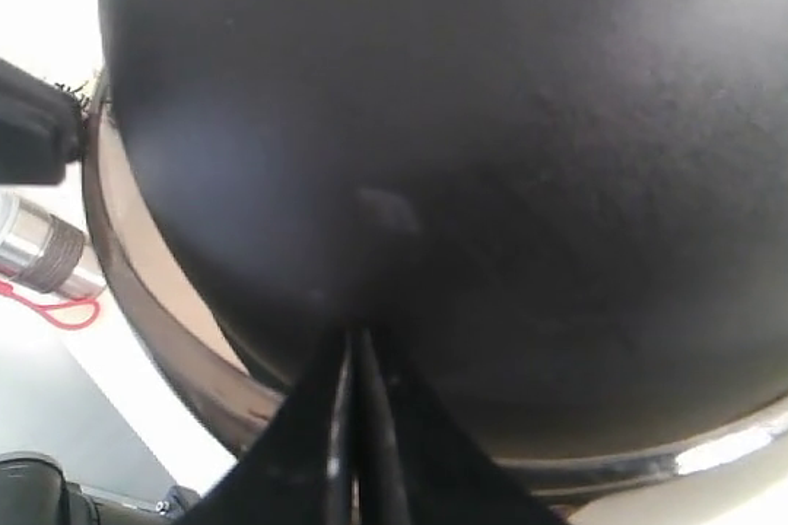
Input: how to center the jaws on the shell @ [353, 339]? left or right, up or down, how much
(in millimeters)
Output: 1 to the left and 12 up
